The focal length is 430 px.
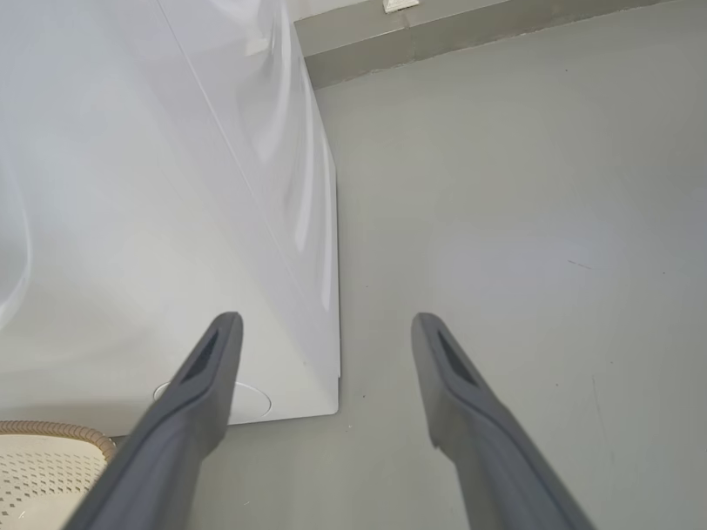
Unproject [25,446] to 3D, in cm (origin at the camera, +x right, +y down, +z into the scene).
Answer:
(-27.9, 15.5, 33.6)

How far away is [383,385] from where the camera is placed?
1.337 ft

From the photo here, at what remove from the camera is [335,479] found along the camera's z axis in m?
0.362

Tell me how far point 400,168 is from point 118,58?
49.4 cm

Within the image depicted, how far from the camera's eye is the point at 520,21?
0.730 meters

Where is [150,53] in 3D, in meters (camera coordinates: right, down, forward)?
(-0.077, -0.081, 0.153)

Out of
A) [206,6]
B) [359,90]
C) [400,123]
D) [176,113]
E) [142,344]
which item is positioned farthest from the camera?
[359,90]

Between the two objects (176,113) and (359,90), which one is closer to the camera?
(176,113)

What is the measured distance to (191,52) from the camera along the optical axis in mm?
188

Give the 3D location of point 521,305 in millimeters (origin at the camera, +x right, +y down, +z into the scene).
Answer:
(161, 39, 432)

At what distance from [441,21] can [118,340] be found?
71.4 cm

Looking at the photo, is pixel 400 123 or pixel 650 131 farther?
pixel 400 123

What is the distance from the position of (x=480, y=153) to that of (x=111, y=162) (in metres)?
0.509

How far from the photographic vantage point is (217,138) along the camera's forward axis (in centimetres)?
20.4

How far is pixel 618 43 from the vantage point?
67.1cm

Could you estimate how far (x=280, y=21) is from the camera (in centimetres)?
39.7

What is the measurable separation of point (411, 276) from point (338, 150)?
274 millimetres

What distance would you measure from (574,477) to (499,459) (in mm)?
317

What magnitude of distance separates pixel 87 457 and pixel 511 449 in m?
0.373

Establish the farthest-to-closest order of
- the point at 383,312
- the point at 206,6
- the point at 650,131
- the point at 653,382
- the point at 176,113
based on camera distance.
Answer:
the point at 650,131, the point at 383,312, the point at 653,382, the point at 206,6, the point at 176,113

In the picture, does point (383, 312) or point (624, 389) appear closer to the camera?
point (624, 389)

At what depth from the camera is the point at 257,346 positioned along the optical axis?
0.934ft

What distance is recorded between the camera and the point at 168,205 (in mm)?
188
